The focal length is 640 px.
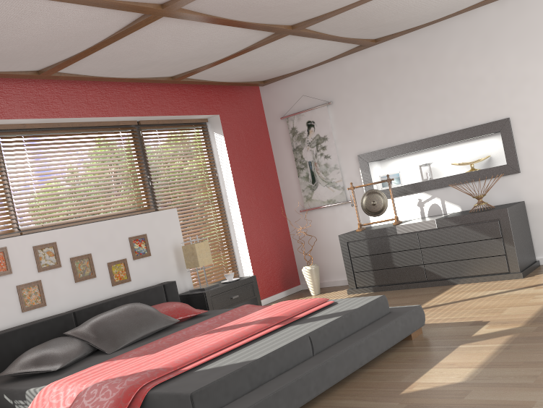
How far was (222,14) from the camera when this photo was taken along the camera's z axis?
14.3 ft

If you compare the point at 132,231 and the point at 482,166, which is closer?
the point at 132,231

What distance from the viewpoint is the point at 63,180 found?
543cm

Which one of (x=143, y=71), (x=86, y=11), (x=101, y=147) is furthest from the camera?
(x=101, y=147)

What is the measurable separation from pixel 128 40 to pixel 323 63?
269cm

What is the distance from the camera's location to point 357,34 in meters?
5.70

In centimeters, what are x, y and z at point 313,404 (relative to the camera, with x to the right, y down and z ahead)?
(21, 102, 324)

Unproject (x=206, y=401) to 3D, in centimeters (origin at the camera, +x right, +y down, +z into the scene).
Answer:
(-29, 87, 280)

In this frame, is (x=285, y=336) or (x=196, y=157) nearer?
(x=285, y=336)

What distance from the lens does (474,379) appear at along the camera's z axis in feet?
10.2

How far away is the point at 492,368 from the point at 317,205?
412cm

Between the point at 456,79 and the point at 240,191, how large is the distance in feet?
8.10

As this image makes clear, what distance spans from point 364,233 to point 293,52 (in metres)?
1.85

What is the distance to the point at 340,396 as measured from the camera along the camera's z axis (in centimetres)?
327

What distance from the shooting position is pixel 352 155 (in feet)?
22.6

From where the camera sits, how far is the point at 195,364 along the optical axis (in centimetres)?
319

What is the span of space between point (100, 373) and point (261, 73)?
12.2ft

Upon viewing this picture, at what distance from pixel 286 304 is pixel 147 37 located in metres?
2.08

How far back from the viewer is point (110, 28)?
418cm

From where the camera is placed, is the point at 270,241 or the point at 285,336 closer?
the point at 285,336

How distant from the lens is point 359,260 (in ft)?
20.8

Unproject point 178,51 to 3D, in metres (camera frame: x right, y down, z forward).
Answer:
(-0.70, -1.16, 4.89)

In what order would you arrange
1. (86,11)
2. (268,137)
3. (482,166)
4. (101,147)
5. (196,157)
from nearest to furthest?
(86,11), (101,147), (482,166), (196,157), (268,137)
